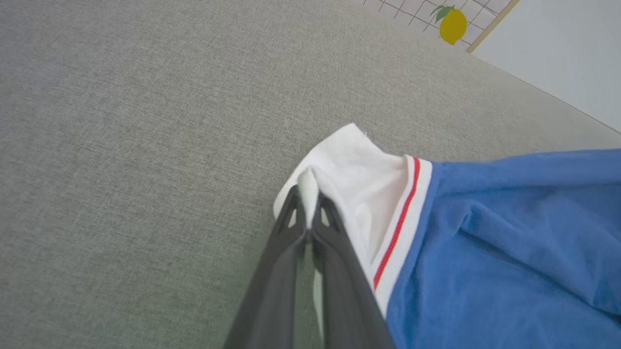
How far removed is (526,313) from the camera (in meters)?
0.166

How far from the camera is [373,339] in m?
0.054

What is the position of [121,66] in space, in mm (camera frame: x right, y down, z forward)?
(-123, -70, 165)

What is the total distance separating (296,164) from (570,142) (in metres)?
0.339

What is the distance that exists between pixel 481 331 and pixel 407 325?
0.050 m

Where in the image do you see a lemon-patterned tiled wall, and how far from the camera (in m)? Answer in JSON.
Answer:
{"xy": [443, 12], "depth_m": 0.751}

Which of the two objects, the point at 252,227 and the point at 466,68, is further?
the point at 466,68

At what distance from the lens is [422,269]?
0.503ft

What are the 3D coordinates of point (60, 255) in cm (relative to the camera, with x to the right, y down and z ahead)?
(-11.4, 3.7, 11.2)

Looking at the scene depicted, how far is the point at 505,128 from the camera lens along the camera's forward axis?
26.6cm

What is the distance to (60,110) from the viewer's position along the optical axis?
0.141 meters

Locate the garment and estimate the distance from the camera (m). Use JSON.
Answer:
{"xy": [497, 260], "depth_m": 0.177}

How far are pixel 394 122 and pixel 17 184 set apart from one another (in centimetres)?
23.6

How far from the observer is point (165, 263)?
4.87 inches

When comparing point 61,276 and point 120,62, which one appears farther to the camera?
point 120,62

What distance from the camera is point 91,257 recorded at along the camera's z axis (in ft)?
0.380

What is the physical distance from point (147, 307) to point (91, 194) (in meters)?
0.063

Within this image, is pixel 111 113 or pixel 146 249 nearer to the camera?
pixel 146 249

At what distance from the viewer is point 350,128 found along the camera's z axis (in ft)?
0.596
